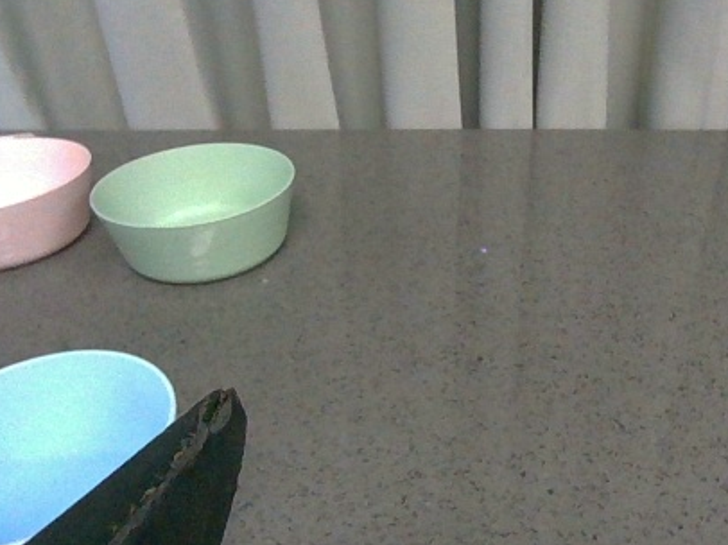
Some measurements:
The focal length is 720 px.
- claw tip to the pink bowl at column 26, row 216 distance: 40.7 cm
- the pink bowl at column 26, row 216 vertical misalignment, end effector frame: 12.3 cm down
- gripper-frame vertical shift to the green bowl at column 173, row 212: 15.2 cm down
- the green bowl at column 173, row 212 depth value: 47.8 cm
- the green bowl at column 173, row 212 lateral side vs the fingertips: left
